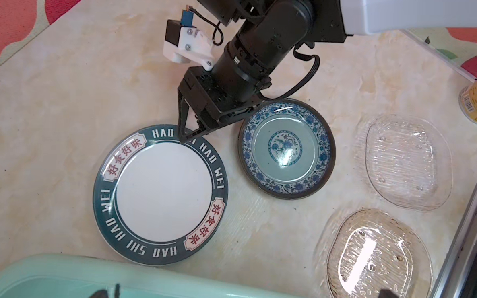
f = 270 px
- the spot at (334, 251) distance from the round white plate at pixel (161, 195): 26 centimeters
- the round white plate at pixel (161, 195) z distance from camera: 39 centimeters
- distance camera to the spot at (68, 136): 40 centimeters
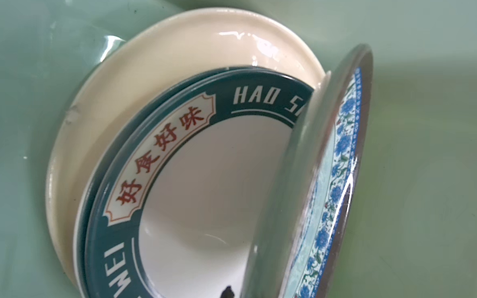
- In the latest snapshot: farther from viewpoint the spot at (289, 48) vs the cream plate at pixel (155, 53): the spot at (289, 48)
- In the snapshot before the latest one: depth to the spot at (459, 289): 38 centimeters
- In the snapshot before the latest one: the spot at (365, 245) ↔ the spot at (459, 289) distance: 15 centimeters
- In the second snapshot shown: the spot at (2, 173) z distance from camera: 14 centimeters
